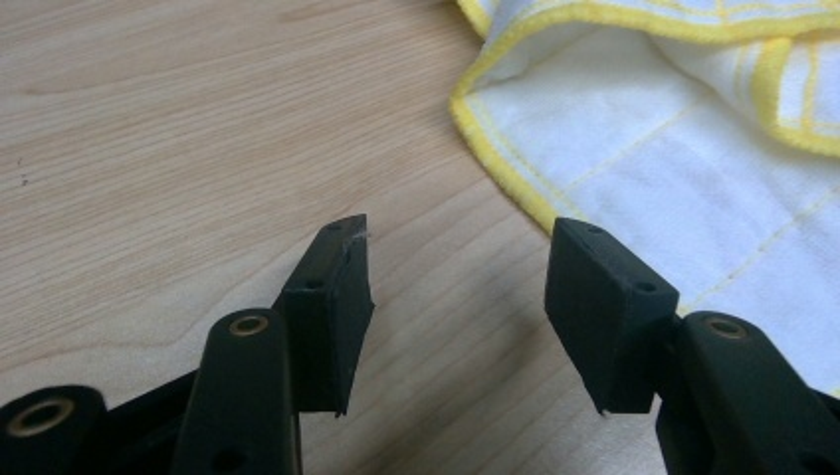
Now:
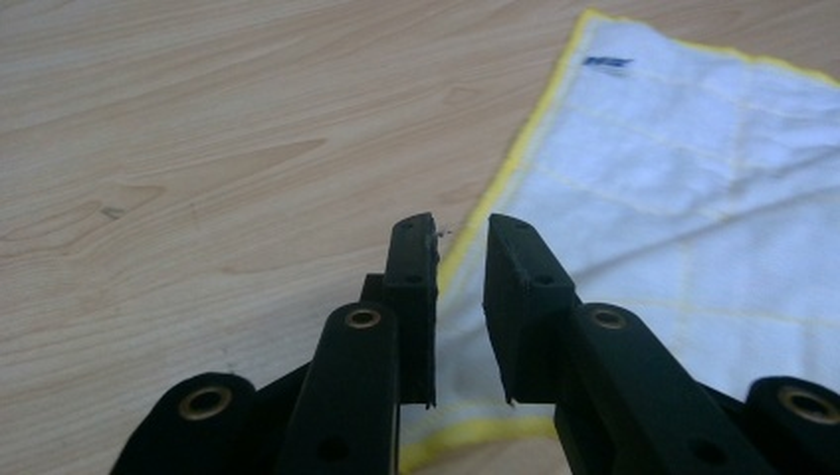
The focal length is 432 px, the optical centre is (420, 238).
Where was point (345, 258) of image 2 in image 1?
[170, 74]
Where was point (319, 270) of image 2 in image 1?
[139, 86]
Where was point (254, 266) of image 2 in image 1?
[65, 87]
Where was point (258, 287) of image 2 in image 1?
[67, 106]
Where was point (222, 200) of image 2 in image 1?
[32, 30]
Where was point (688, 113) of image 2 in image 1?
out of view
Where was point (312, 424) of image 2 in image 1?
on the gripper
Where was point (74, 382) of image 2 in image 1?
out of view
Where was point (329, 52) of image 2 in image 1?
out of view
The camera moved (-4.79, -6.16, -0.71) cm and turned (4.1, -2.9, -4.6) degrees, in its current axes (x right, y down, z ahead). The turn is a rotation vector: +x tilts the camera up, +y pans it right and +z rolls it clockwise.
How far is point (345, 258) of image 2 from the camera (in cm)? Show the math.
In image 1: (170, 74)
Lens distortion: small
Without the rotation = (170, 74) rotated by (-4.1, 2.9, 4.6) degrees = (216, 95)
Disparity in y = 95 − 258 = -163 px
Pixels from centre = 95 − 238 = -143 px
Depth = (focal length × move down − pixels from centre × move ahead) ÷ disparity = (432 × (-6.16) − (-143) × (-0.71)) ÷ (-163) = (-2661.12 − 101.53) ÷ (-163) = -2762.65 ÷ (-163) = 16.9 cm
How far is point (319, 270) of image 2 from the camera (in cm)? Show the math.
In image 1: (139, 86)
Lens distortion: small
Without the rotation = (139, 86) rotated by (-4.1, 2.9, 4.6) degrees = (186, 104)
Disparity in y = 104 − 270 = -166 px
Pixels from centre = 104 − 238 = -134 px
Depth = (focal length × move down − pixels from centre × move ahead) ÷ disparity = (432 × (-6.16) − (-134) × (-0.71)) ÷ (-166) = (-2661.12 − 95.14) ÷ (-166) = -2756.26 ÷ (-166) = 16.6 cm
